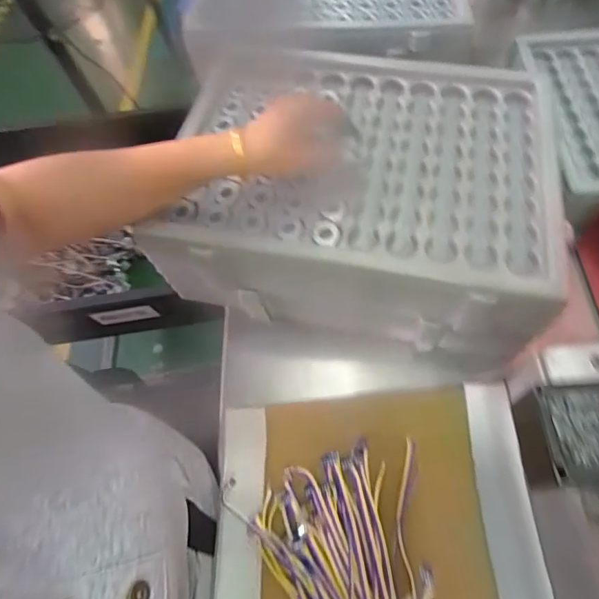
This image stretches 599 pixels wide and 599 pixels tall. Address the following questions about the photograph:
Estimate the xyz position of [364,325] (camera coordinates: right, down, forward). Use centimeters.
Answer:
(7.4, 2.3, 50.7)

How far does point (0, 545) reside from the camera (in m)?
0.215

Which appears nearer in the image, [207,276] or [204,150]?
[204,150]

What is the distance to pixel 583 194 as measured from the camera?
46.4cm

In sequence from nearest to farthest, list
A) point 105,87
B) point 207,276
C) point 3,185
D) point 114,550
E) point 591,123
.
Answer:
point 114,550, point 3,185, point 207,276, point 591,123, point 105,87

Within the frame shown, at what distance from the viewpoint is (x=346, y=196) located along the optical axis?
16.78 inches

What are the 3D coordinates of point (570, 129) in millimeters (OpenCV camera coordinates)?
(349, -220, 515)

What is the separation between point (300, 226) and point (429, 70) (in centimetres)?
25.6

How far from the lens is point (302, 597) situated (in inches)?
15.30

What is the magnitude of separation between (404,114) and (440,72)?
0.074 meters

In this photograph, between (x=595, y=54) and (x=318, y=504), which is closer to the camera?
(x=318, y=504)

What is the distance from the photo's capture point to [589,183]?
18.47 inches

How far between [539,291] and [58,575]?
34.5 cm

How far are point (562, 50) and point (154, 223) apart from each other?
60.9cm

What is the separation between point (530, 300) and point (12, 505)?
0.351 m

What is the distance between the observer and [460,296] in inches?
14.97

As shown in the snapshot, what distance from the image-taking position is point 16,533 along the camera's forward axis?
22.1cm

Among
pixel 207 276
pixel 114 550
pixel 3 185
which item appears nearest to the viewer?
pixel 114 550

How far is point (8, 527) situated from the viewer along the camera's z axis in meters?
0.219

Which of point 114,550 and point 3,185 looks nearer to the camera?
point 114,550

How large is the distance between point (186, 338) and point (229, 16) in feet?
3.185

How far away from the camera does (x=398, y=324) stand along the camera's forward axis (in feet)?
1.567

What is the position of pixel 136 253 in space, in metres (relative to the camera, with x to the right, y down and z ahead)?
(-0.316, -0.103, 0.903)
